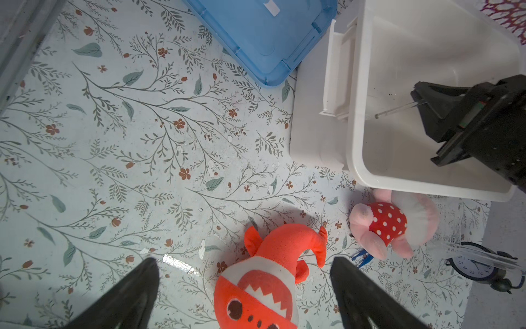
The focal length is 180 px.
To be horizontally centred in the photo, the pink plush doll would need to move left.
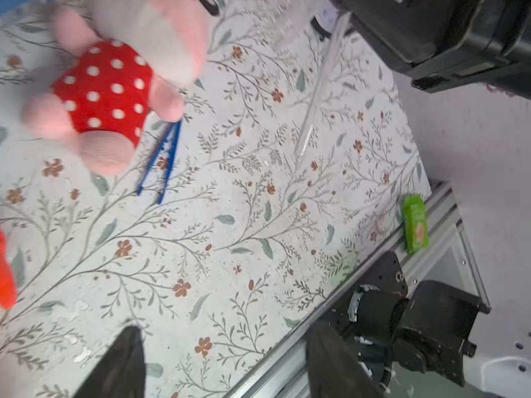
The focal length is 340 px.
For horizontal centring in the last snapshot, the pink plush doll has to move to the right.
